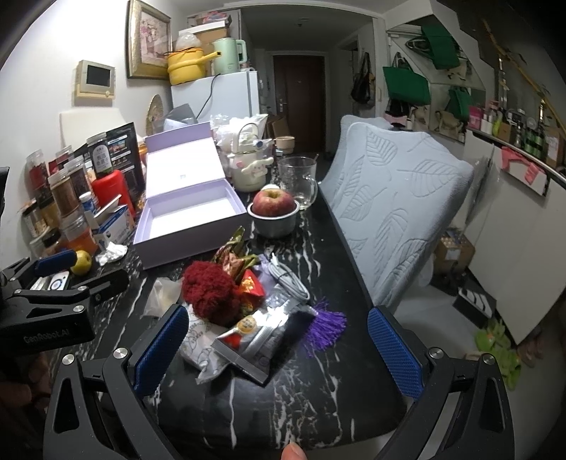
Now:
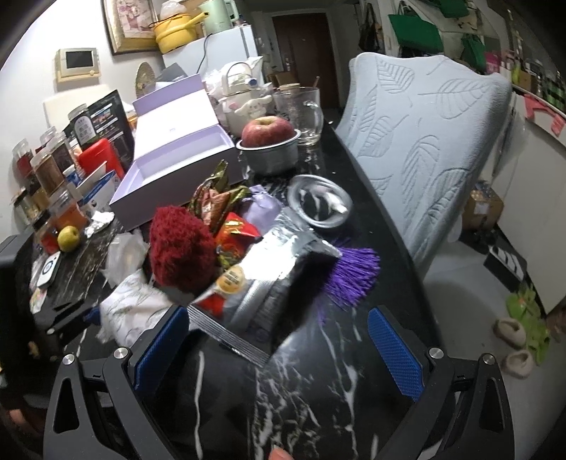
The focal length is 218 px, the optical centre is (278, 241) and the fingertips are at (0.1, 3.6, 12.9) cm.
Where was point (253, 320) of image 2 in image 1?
[259, 351]
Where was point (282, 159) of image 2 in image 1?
[283, 227]
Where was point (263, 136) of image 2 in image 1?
[271, 209]
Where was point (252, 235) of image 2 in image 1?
[259, 295]
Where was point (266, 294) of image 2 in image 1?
[269, 335]
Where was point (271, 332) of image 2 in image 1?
[270, 359]
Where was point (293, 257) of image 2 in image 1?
[287, 313]
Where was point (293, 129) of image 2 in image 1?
[294, 202]
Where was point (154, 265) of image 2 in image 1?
[197, 300]
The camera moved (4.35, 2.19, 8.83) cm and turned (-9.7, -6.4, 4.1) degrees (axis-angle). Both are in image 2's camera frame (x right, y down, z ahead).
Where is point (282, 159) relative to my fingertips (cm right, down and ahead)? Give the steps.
Match in image 1: (283, 227)
Lens distortion: too large to triangulate
Depth ≈ 29.0 cm
Right of the camera ≈ 0.5 cm
Down from the camera ≈ -11.5 cm
Offset = (right, down, depth) − fingertips = (0.5, -11.5, 29.0) − (0.1, 3.6, 12.9) = (0.4, -15.1, 16.1) cm
If I closed now, would that point be between the fingertips? no
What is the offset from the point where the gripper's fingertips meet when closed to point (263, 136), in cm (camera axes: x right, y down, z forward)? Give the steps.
Match in image 1: (271, 209)
Lens distortion: too large to triangulate
Depth ≈ 26.7 cm
Right of the camera ≈ -2.0 cm
Down from the camera ≈ -14.0 cm
Offset = (right, down, depth) − fingertips = (-2.0, -14.0, 26.7) − (0.1, 3.6, 12.9) = (-2.1, -17.6, 13.8) cm
If I closed now, would that point be between the fingertips? no
